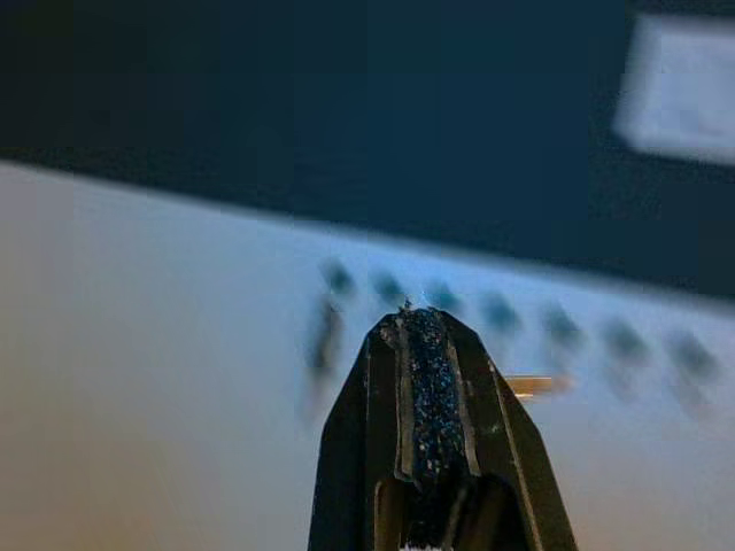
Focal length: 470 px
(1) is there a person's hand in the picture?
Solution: no, there's no hand in view.
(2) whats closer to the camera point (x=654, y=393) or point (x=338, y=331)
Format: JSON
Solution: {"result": "point (x=654, y=393)"}
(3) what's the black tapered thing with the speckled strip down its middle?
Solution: it looks like the robot's own gripper.
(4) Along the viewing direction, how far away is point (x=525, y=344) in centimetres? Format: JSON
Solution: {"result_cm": 31.5}
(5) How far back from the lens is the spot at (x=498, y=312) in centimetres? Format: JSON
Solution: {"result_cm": 32.1}
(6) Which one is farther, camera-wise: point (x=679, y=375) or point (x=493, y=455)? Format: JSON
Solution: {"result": "point (x=679, y=375)"}
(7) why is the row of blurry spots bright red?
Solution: they're not red, they're a dark bluish teal.
